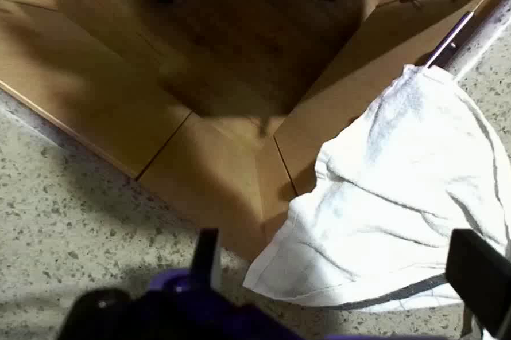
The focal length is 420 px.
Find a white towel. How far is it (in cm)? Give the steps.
Position in the image: (401, 190)
Opposite edges: (314, 307), (496, 133)
Size in the image = sqrt((496 - 314)^2 + (307 - 133)^2) = 252 px
Physical size ≈ 26.2 cm
Distance = focal length * physical size / size in the image = 420 * 26.2 / 252 = 43.7 cm
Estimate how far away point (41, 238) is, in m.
0.45
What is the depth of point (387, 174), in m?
0.44
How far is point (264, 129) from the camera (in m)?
1.32
